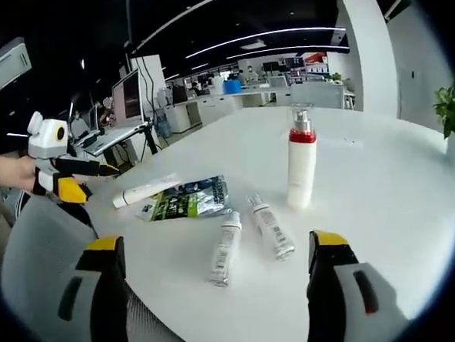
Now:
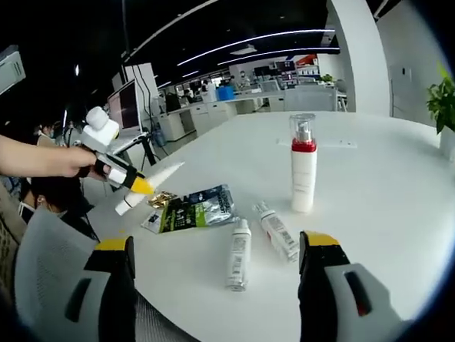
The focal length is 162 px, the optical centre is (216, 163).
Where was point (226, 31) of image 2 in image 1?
[235, 25]
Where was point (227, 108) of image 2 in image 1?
[234, 101]
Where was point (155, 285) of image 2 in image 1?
[141, 273]
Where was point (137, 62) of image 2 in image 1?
[145, 53]
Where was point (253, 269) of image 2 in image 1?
[240, 265]
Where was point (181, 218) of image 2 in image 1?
[174, 207]
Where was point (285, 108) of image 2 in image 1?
[291, 103]
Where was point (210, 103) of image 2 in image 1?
[216, 96]
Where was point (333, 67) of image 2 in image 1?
[343, 66]
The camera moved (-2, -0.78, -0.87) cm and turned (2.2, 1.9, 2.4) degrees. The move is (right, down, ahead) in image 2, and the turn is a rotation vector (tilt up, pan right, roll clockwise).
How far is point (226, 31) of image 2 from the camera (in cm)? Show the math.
Same point in image 1: (235, 25)
Lens distortion: too large to triangulate
Depth ≈ 321.6 cm
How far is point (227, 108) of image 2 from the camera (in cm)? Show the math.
Same point in image 1: (234, 101)
Lens distortion: small
Without the rotation = (234, 101) rotated by (-2.2, -1.9, -2.4) degrees = (226, 108)
Parallax in x = 226 - 227 = -1 px, too small to triangulate
Depth ≈ 269.8 cm
